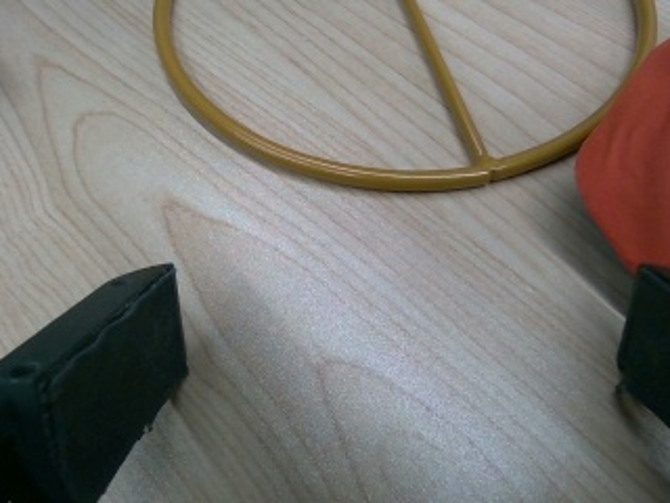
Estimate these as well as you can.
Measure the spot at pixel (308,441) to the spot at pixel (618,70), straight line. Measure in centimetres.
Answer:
13.4cm.
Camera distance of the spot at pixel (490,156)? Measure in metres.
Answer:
0.118m.
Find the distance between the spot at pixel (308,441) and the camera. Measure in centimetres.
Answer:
8.9cm.
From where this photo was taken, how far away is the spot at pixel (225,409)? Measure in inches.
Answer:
3.6in.
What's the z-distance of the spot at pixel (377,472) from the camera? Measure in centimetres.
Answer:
8.6cm.
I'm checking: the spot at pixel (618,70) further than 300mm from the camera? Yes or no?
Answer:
No.
